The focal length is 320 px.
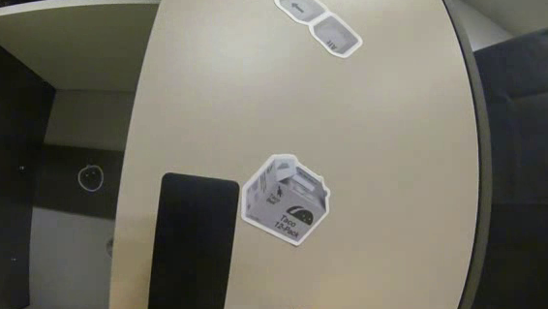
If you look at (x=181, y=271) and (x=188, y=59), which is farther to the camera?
(x=188, y=59)

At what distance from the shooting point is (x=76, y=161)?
0.407 metres

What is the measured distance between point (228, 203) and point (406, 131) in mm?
135

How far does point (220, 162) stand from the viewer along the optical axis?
0.149 m

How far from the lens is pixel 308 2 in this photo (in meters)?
0.188

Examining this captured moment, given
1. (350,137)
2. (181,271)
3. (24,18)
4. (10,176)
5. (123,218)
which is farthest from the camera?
(10,176)

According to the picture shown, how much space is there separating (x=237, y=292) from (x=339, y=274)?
0.188ft

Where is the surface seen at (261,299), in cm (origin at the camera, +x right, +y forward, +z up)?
(-0.3, 14.2, -8.4)

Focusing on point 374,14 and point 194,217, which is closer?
point 194,217

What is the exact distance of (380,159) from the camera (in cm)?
17.7

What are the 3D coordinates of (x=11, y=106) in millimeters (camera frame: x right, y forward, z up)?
(-354, 305, 89)

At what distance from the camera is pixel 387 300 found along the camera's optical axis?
0.163m

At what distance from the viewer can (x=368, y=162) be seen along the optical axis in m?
0.173

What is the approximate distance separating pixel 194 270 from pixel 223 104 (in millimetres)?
95

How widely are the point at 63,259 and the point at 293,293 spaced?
42.0cm

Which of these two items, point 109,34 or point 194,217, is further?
point 109,34

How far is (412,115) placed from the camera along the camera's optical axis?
191 mm

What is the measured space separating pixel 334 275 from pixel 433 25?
24.2 centimetres

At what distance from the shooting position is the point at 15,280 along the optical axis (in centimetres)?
31.1

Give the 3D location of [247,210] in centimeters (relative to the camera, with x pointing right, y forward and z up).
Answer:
(-1.3, 14.8, -3.1)

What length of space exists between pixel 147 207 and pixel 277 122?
0.082 meters

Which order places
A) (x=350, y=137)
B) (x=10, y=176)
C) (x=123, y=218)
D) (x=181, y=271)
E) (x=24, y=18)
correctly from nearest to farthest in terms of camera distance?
(x=181, y=271), (x=123, y=218), (x=350, y=137), (x=24, y=18), (x=10, y=176)

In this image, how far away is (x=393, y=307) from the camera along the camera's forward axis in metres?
0.163
